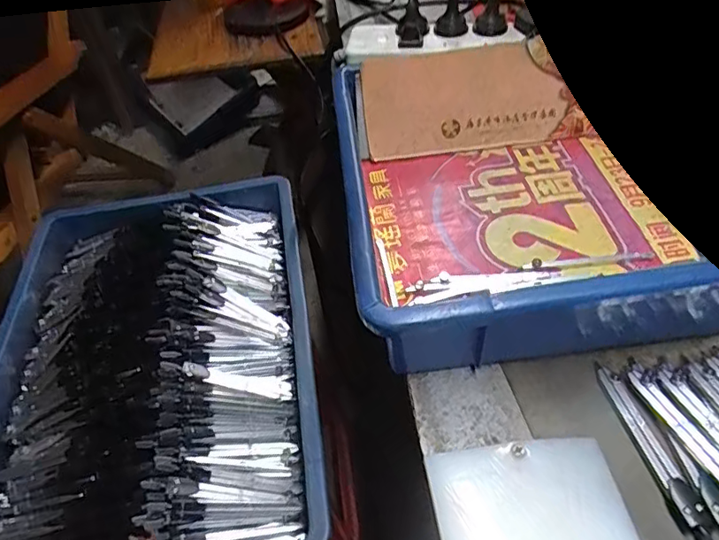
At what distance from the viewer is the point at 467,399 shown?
332mm

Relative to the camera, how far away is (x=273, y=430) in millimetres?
470

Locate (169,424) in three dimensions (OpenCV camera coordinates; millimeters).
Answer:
(-154, 125, 450)

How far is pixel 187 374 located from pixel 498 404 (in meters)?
0.262

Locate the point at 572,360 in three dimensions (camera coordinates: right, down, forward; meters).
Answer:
(0.131, 0.056, 0.342)

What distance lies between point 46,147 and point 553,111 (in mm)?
967

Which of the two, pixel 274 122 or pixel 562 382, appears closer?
pixel 562 382

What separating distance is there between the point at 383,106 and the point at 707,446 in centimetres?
32.9

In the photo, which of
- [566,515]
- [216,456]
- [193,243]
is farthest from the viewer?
[193,243]

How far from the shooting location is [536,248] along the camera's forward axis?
399 millimetres

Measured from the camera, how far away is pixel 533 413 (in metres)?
0.319

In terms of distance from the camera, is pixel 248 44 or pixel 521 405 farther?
pixel 248 44

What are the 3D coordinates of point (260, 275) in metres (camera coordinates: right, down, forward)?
(-0.102, 0.006, 0.573)

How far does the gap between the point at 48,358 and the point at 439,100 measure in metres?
0.409

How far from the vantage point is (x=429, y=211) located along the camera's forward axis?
0.434 metres

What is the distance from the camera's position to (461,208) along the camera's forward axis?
1.414 ft

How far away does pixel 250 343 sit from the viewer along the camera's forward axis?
51.0cm

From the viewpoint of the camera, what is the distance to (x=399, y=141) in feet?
1.547

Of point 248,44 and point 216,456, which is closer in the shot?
point 216,456

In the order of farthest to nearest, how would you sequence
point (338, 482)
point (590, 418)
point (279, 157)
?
1. point (279, 157)
2. point (338, 482)
3. point (590, 418)

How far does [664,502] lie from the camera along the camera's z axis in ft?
0.912

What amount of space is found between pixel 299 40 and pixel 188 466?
0.667 meters

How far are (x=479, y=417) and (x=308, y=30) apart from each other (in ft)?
2.380
